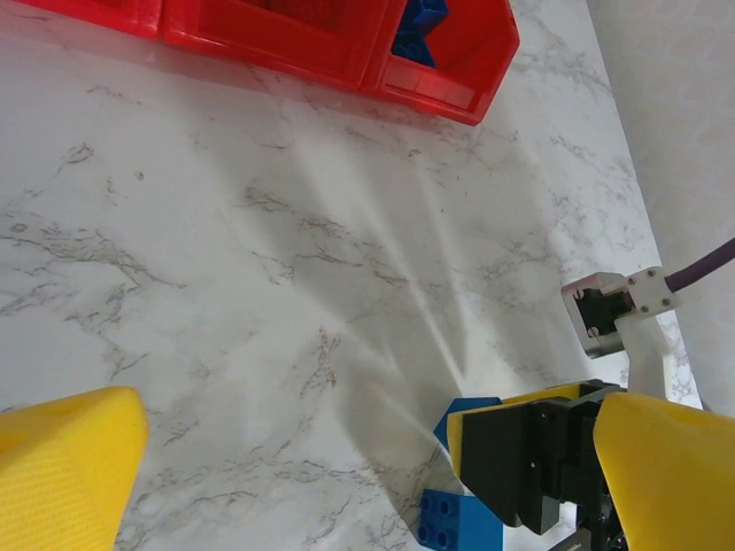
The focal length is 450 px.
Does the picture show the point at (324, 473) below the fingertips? yes
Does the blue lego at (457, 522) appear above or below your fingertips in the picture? below
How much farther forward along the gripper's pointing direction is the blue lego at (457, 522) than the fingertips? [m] around 0.081 metres
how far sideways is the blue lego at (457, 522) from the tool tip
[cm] 4.9 centimetres right
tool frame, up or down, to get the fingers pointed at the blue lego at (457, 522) down
